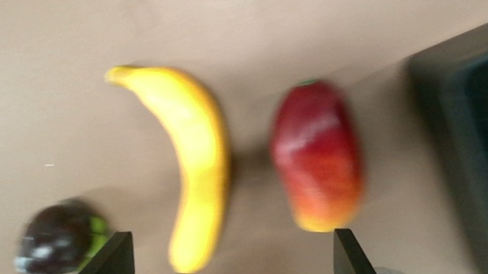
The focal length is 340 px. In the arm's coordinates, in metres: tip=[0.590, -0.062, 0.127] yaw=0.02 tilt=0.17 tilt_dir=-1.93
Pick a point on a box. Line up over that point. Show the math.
Box: at (483, 131)
Where the gripper would land: (254, 145)
Offset right in the image ~ 0.186 m
Offset up in the image ~ 0.013 m
Image right, in the arm's axes = (cos(yaw), sin(yaw)) = (cos(0.02), sin(0.02)) = (1.000, 0.020)
Image up, in the arm's axes = (-sin(yaw), cos(yaw)) = (-0.020, 1.000)
Move = offset right * image right + offset up * image up = 0.186 * (1.000, 0.020) + 0.013 * (-0.020, 1.000) = (0.186, 0.017) m
New position = tip + move = (0.590, -0.062) + (0.186, 0.017) = (0.776, -0.045) m
Distance to move = sqrt(0.186**2 + 0.017**2) = 0.187 m
Already lined up (within 0.02 m)? 0.187 >= 0.02, so no
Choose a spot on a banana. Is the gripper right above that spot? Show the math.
Banana: at (194, 158)
Where the gripper would land: (254, 145)
Offset right in the image ~ -0.044 m
Offset up in the image ~ 0.002 m
Image right, in the arm's axes = (cos(yaw), sin(yaw)) = (cos(0.02), sin(0.02)) = (1.000, 0.020)
Image up, in the arm's axes = (-sin(yaw), cos(yaw)) = (-0.020, 1.000)
Move = offset right * image right + offset up * image up = -0.044 * (1.000, 0.020) + 0.002 * (-0.020, 1.000) = (-0.044, 0.001) m
New position = tip + move = (0.590, -0.062) + (-0.044, 0.001) = (0.546, -0.061) m
Distance to move = sqrt((-0.044)**2 + 0.001**2) = 0.044 m
Lined up (within 0.02 m)? 0.044 >= 0.02, so no
